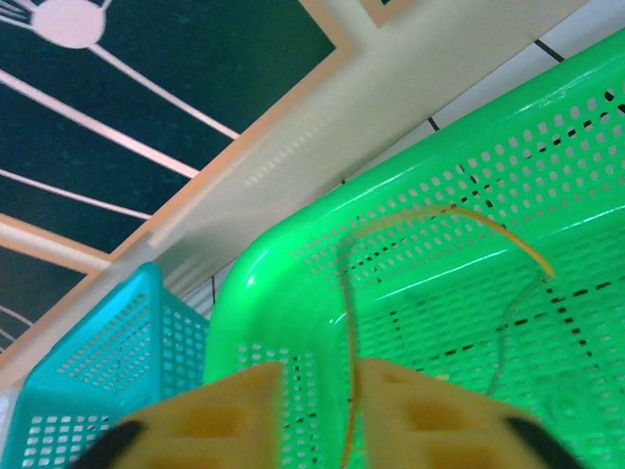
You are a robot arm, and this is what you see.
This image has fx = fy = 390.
(1) Which way should the camera turn, left or right, for the green basket at (534, 160) to leave the frame before whatever is at the centre of the current view does?
Solution: left
(2) If this picture were projected onto a screen, which side would the green basket at (534, 160) be on for the audience in front: right or left?
Solution: right
(3) Which way does the teal basket at (133, 354) travel if it's shoved inward, toward the photo's middle, right or left?
Solution: right
